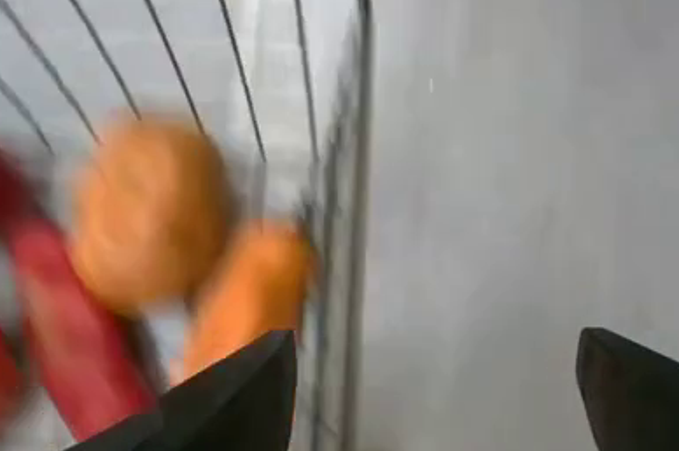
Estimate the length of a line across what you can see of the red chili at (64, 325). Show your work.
Actual size ≈ 3.5 cm
Opposite edges: (32, 340), (104, 308)
Apparent size = √((104 - 32)² + (340 - 308)²) = 79 px
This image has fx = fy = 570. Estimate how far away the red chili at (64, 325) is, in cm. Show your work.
Distance from the camera = focal length × actual size / apparent size = 570 × 3.5 / 79 = 25.3 cm
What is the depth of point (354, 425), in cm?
28.0
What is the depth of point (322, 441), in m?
0.277
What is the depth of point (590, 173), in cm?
31.3
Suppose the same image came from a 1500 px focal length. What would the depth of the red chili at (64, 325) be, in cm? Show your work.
Distance from the camera = focal length × actual size / apparent size = 1500 × 3.5 / 79 = 66.5 cm
